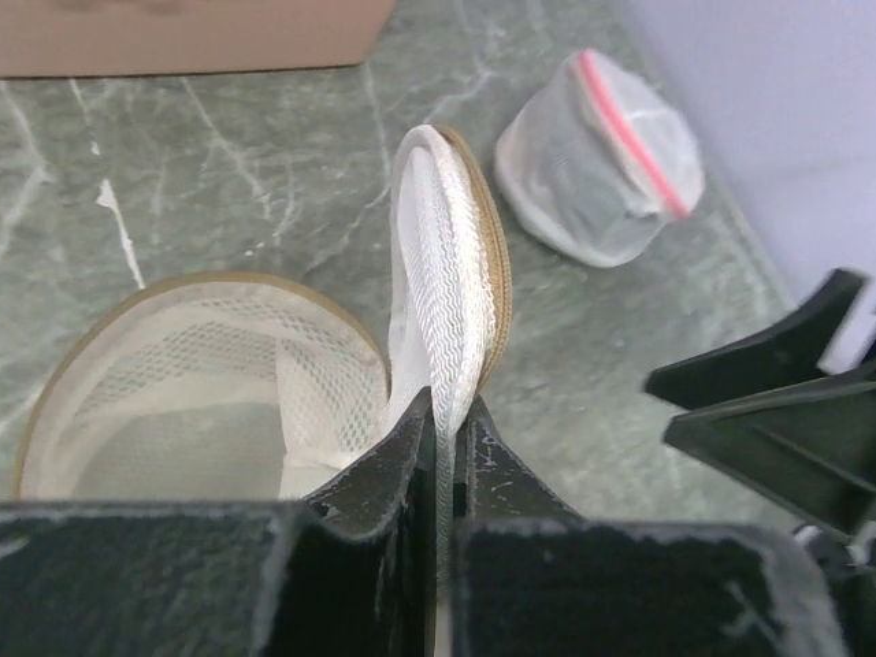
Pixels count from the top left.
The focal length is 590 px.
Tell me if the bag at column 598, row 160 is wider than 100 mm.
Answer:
Yes
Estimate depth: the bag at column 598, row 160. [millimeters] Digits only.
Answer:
422
